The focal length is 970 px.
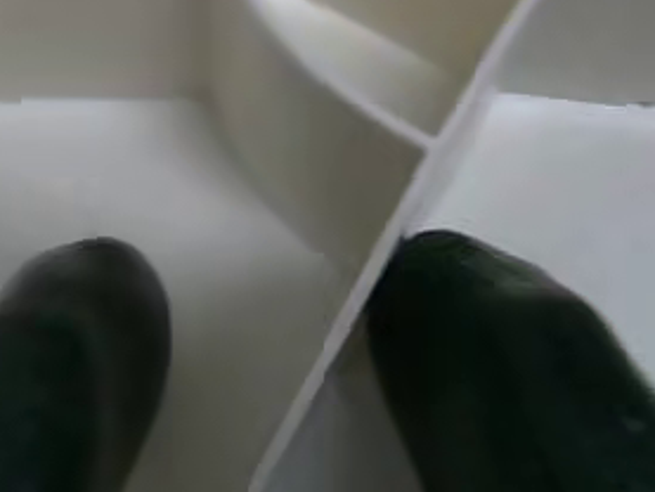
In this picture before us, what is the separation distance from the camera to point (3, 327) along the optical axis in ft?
0.23

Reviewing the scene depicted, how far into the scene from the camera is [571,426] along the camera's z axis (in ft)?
0.22

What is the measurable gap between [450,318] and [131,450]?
0.03 metres

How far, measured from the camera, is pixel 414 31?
0.402ft

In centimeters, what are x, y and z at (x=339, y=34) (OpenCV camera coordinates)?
(0.1, -2.7, 12.4)

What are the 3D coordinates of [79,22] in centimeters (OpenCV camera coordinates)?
(-3.0, -2.8, 11.4)

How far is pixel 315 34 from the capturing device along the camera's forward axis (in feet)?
0.40

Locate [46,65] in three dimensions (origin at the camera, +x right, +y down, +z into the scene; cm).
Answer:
(-3.6, -2.3, 11.9)

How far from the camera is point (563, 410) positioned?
0.224 feet

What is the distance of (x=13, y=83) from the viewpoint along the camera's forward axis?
122mm

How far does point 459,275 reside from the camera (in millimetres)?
84

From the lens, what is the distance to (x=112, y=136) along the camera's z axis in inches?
4.80

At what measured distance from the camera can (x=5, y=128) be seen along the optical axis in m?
0.12

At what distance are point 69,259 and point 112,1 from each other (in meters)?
0.04

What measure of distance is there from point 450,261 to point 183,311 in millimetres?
36
